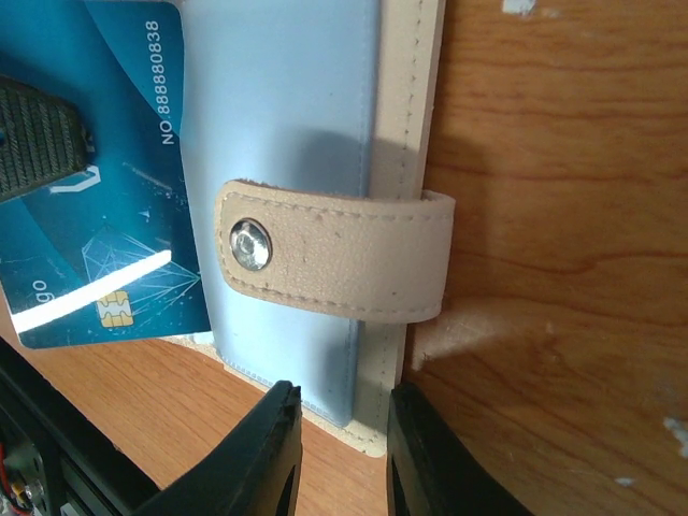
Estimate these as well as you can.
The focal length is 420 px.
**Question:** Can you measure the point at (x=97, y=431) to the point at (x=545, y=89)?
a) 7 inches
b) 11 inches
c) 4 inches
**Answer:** b)

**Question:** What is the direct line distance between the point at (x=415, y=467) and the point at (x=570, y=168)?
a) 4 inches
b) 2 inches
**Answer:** b)

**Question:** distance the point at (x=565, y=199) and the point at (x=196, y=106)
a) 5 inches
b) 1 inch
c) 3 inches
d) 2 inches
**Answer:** c)

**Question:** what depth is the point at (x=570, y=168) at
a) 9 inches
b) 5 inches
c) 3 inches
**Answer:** c)

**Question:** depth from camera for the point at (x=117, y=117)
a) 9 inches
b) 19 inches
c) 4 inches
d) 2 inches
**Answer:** c)

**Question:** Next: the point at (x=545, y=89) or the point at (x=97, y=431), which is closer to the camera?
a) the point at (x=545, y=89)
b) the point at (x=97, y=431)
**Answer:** a)

